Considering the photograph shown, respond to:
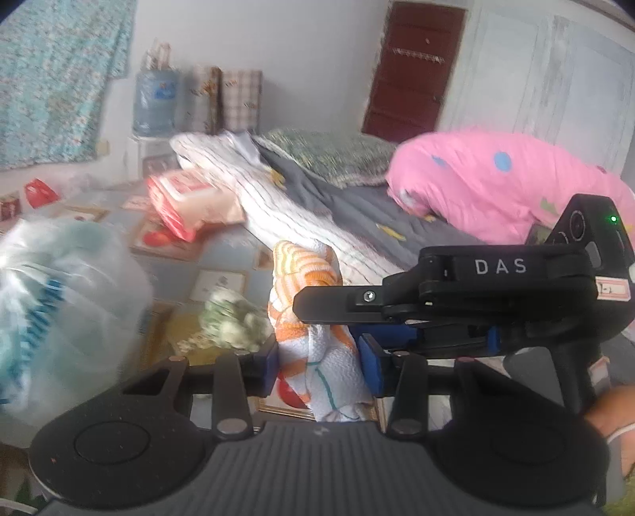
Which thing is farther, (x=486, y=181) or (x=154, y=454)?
(x=486, y=181)

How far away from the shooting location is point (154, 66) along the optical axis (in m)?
1.148

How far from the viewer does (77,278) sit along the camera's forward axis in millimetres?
177

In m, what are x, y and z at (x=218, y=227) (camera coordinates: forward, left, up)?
(0.444, 0.158, 0.068)

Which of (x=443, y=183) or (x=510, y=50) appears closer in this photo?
(x=443, y=183)

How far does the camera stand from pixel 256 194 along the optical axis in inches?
17.07

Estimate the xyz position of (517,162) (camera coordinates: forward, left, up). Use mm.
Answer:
(599, -500, 275)

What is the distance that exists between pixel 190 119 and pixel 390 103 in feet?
6.287

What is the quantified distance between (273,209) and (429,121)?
256.7 centimetres

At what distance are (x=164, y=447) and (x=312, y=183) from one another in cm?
52.2

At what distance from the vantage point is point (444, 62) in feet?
6.671

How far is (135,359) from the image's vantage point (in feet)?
0.744

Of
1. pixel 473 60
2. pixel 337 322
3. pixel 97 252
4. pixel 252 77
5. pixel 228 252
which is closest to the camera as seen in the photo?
pixel 337 322

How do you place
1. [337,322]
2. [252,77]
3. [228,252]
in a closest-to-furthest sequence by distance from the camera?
[337,322] < [228,252] < [252,77]

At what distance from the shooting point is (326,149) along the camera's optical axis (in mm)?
697

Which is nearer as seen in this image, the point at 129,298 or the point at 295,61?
the point at 129,298

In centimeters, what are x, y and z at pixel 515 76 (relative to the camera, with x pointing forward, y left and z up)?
(167.4, -161.7, 161.3)

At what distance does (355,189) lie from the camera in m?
0.630

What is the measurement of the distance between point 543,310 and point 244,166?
50.3cm

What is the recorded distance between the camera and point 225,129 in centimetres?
173.7

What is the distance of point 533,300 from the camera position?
9.9 cm

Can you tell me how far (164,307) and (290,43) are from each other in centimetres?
226.3

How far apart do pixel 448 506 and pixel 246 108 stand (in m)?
2.042
